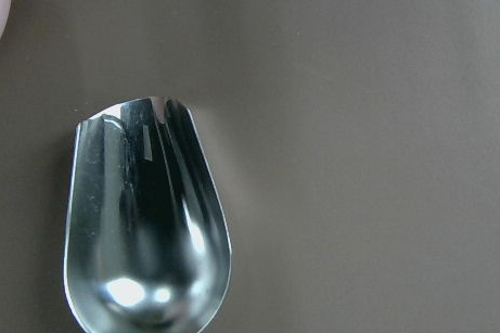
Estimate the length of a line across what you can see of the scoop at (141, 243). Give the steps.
True size ≈ 9.4 cm
Opposite edges: (64, 240), (230, 247)
Apparent size = √((230 − 64)² + (247 − 240)²) = 166 px
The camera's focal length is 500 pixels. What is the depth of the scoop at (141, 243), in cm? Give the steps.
Distance = focal length × true size ÷ apparent size = 500 × 9.4 ÷ 166 = 28.3 cm
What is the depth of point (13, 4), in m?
0.318
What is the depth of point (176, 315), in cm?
29.2
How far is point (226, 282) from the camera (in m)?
0.296
